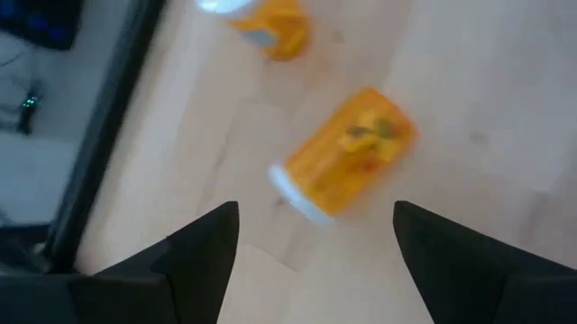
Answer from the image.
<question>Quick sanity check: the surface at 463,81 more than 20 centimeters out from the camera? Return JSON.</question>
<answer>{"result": false}</answer>
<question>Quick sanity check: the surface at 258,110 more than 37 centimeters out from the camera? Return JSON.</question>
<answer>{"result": false}</answer>
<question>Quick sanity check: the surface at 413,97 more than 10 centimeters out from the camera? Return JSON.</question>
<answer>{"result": true}</answer>
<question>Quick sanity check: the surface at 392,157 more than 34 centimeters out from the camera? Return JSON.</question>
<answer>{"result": false}</answer>
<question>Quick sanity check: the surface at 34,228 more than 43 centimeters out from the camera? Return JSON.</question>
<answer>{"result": false}</answer>
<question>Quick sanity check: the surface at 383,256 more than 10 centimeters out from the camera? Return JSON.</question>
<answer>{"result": true}</answer>
